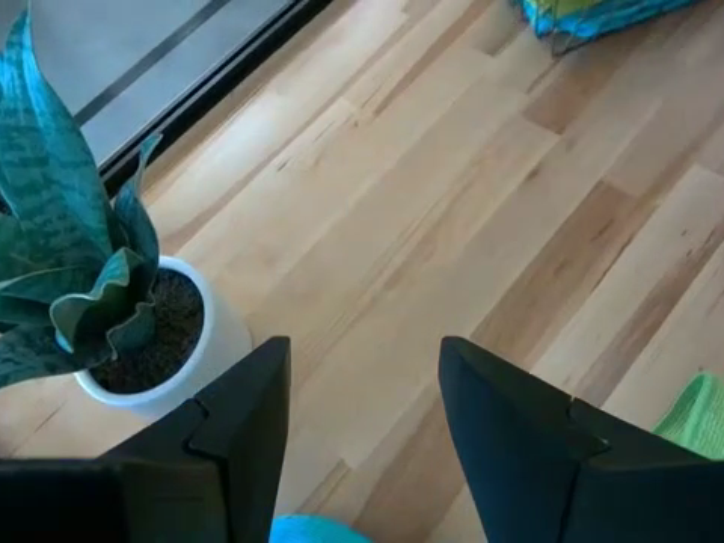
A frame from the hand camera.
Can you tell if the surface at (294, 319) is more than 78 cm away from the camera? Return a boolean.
False
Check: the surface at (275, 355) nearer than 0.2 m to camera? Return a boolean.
True
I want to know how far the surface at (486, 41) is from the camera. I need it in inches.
17.8
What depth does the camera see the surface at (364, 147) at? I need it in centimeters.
41.9
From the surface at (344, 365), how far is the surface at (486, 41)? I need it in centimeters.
32.3
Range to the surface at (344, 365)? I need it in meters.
0.339
